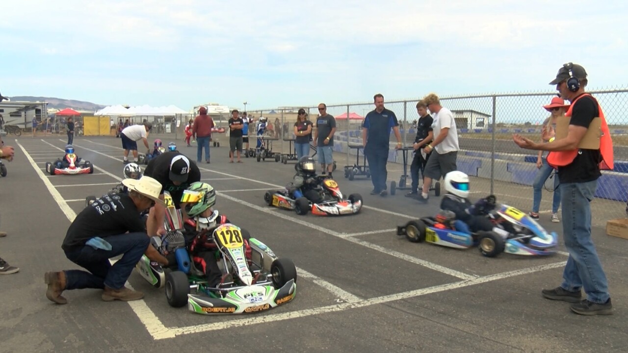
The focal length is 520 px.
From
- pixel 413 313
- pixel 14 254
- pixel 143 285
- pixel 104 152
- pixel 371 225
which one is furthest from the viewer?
pixel 104 152

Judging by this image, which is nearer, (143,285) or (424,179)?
(143,285)

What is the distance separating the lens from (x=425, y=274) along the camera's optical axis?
527 cm

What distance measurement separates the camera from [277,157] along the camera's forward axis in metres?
19.0

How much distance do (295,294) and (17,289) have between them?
2583 millimetres

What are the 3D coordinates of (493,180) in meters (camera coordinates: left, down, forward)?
(-3.41, 0.07, 9.85)

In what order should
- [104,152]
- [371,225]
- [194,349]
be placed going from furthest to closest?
[104,152], [371,225], [194,349]

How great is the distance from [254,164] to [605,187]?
10986 mm

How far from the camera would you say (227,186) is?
12047mm

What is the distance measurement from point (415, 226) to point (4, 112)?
48481 mm

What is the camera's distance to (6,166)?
53.3ft

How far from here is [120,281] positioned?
444cm

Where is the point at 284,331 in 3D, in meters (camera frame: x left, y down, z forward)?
(0.22, 1.15, 3.84)

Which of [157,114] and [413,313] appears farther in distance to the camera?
[157,114]

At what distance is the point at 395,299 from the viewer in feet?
14.7

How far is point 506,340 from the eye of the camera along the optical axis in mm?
3643

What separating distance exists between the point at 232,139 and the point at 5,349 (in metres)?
15.2

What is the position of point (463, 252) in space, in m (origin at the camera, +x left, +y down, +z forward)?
(-1.76, 0.90, 6.09)

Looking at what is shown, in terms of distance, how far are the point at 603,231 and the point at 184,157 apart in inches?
226

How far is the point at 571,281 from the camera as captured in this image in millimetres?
4492

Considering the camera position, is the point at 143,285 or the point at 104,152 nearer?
the point at 143,285

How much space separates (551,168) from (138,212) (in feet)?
19.1

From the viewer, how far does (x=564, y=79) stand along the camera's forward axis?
4277mm
